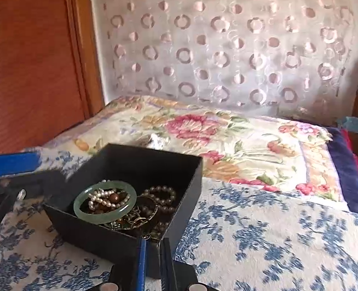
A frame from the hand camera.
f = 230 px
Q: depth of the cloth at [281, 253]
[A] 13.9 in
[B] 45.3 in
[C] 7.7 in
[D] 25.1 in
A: C
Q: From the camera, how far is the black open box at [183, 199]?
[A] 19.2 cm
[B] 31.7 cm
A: A
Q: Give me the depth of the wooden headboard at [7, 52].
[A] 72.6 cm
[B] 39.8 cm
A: A
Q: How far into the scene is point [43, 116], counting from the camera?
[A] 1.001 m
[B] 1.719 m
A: A
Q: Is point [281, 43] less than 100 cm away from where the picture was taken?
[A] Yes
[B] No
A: B
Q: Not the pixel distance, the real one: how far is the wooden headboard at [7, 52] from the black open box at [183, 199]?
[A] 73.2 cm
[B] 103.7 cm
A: B
